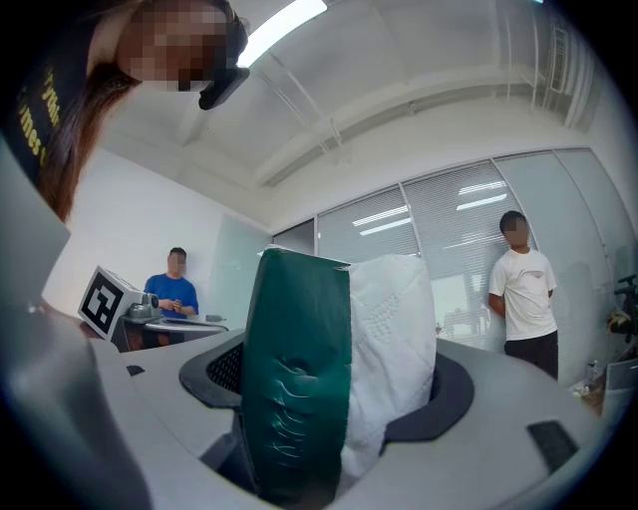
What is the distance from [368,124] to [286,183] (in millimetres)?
1669

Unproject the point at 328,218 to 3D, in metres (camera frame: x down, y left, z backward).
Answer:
(-0.442, -0.106, -1.840)

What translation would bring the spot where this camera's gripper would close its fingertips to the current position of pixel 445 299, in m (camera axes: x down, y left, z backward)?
(0.301, -0.985, -0.844)

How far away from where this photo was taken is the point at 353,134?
1.925 metres

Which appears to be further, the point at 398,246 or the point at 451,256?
the point at 398,246

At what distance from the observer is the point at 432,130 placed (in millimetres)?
1296

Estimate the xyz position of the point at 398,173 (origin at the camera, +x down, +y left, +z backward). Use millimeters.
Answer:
(-898, -875, -1454)

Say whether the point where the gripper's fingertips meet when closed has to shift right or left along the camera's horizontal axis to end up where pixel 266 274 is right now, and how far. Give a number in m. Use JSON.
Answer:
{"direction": "left", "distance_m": 0.021}

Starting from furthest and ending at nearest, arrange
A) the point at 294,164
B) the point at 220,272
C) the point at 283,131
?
the point at 294,164, the point at 283,131, the point at 220,272

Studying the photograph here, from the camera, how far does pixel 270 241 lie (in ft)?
7.639

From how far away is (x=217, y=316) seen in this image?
1.416 m

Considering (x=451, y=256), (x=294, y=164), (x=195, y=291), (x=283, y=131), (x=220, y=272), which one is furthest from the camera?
(x=294, y=164)

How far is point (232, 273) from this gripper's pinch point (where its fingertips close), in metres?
1.925

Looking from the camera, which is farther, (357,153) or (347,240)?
(357,153)

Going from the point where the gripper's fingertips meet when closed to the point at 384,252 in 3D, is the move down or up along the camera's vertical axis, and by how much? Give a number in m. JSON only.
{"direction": "up", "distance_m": 0.068}

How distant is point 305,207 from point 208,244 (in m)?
1.347

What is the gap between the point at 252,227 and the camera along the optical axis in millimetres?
2080

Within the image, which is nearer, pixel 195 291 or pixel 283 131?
pixel 195 291

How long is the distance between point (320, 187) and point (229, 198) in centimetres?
138.2

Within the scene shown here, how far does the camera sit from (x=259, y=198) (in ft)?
8.226

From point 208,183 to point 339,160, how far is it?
1.922 m

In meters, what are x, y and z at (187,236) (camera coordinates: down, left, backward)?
(-0.191, 1.438, -1.325)

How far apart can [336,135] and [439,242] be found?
5.741 feet

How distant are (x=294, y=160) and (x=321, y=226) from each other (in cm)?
138.0

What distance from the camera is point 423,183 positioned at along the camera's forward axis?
1265 millimetres

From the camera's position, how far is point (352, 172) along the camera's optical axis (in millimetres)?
1803

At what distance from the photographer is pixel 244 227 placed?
1961 mm
